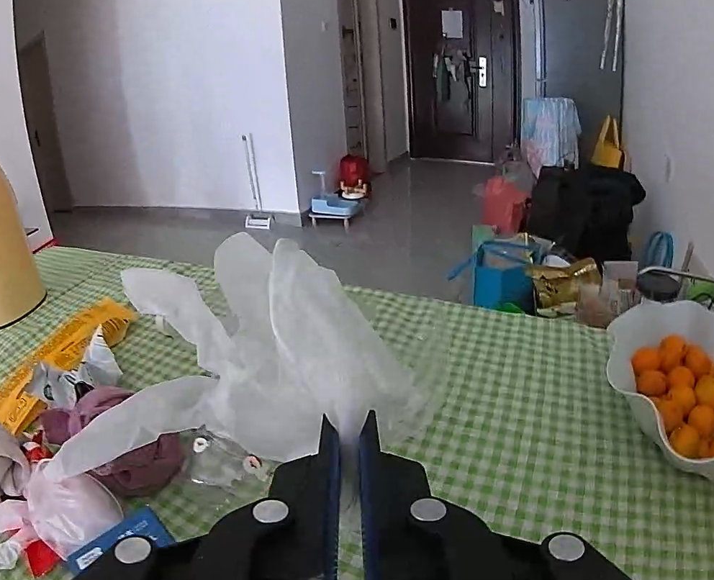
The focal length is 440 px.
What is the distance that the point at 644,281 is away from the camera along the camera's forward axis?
0.669 m

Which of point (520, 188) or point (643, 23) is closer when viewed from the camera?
point (643, 23)

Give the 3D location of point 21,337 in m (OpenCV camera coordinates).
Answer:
(-0.448, 0.058, 0.467)

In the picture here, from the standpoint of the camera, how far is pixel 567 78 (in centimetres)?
233.2

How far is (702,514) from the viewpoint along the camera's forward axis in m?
0.215

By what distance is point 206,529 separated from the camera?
0.820ft

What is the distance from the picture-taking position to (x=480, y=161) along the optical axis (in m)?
4.573

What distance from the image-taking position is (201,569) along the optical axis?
60 mm

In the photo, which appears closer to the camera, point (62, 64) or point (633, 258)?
point (633, 258)

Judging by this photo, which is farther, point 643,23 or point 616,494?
point 643,23

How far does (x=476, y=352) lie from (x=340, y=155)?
3.166 metres

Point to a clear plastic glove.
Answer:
(294,331)

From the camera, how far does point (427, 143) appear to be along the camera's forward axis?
469.6cm

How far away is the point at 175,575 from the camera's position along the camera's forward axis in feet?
0.214

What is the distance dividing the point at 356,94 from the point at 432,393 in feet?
11.984

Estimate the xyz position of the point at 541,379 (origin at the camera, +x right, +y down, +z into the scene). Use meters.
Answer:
(0.166, 0.079, 0.368)

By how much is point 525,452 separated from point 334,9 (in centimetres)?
342.0

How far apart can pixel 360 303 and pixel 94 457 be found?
0.380 meters
